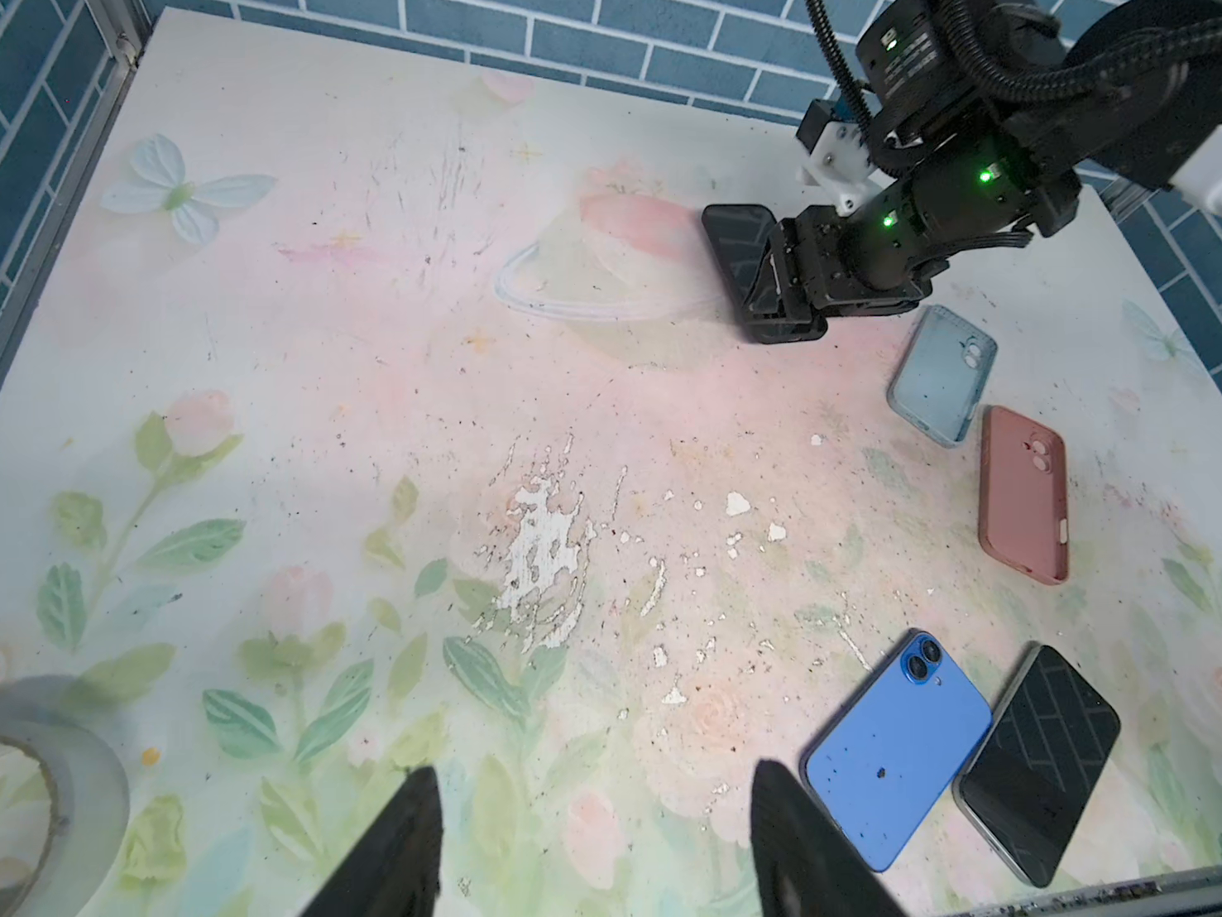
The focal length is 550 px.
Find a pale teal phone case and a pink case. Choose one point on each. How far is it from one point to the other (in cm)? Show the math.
Pale teal phone case: at (938, 384), depth ≈ 51.9 cm
Pink case: at (1021, 449), depth ≈ 50.6 cm
Gap across the image ≈ 8.8 cm
Depth gap = 51.9 - 50.6 = 1.3 cm
Total distance = sqrt(gap across the image^2 + depth gap^2) = sqrt(8.8^2 + 1.3^2) = 8.9 cm
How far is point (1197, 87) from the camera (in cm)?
21.3
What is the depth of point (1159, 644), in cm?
45.6
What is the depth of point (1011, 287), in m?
0.612
